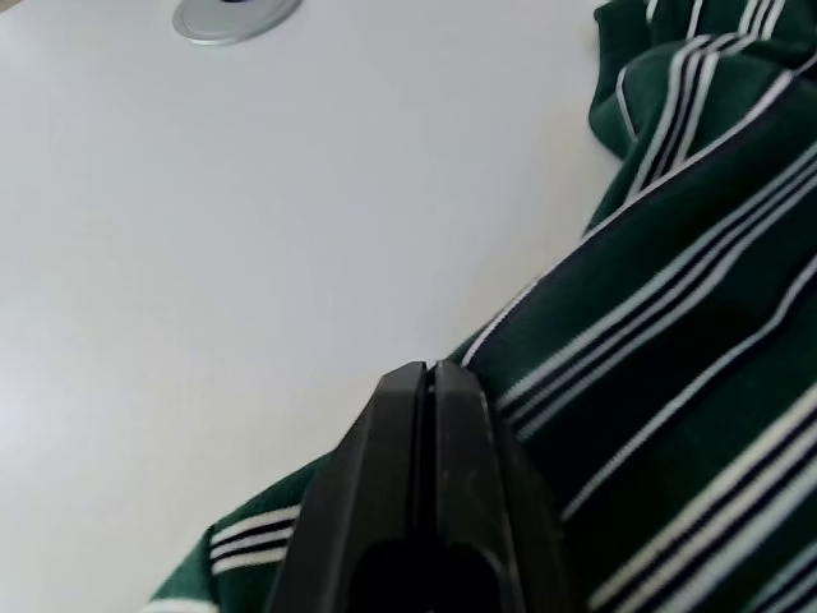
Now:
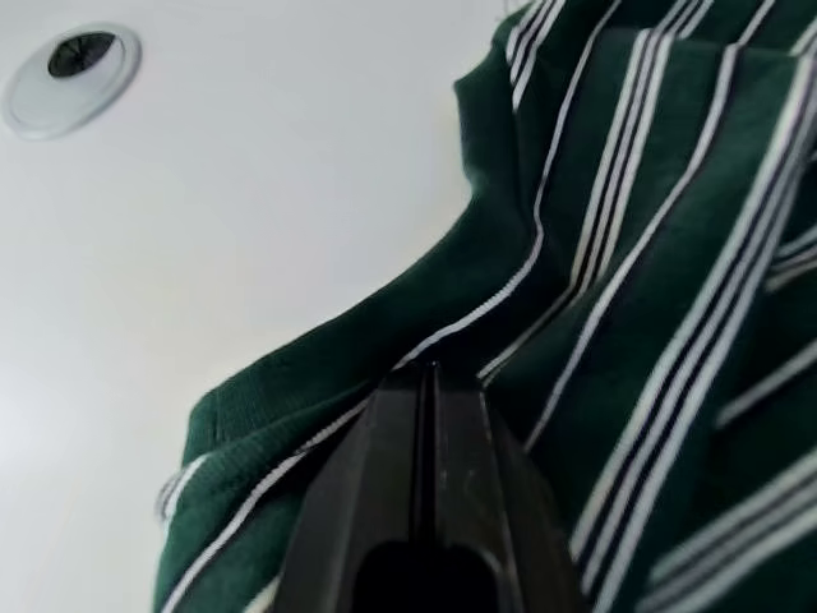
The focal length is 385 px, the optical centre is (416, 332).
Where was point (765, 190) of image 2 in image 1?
out of view
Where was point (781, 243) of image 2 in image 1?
out of view
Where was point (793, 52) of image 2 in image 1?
out of view
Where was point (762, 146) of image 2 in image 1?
out of view
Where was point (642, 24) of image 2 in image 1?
out of view
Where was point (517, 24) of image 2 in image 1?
out of view
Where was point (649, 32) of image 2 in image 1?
out of view
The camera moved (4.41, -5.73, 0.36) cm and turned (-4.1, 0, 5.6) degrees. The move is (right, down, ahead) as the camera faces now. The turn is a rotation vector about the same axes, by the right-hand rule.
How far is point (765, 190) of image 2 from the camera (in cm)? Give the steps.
Same point in image 1: out of view, so can't triangulate
Estimated depth: about 10.2 cm
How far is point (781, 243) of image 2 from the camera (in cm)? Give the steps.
Same point in image 1: out of view, so can't triangulate
Estimated depth: about 10.1 cm
